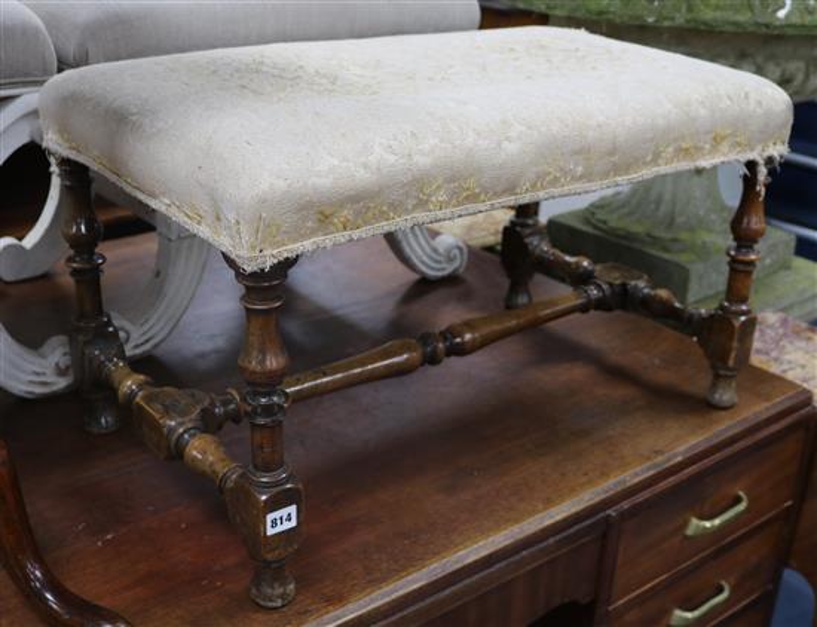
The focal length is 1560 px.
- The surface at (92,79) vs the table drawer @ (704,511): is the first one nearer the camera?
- yep
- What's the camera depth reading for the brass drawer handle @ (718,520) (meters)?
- Maybe 2.10m.
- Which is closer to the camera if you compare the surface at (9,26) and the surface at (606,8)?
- The surface at (9,26) sits closer.
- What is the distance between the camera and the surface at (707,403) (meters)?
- Roughly 2.15m.
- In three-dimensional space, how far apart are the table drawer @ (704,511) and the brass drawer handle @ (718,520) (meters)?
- approx 0.02m
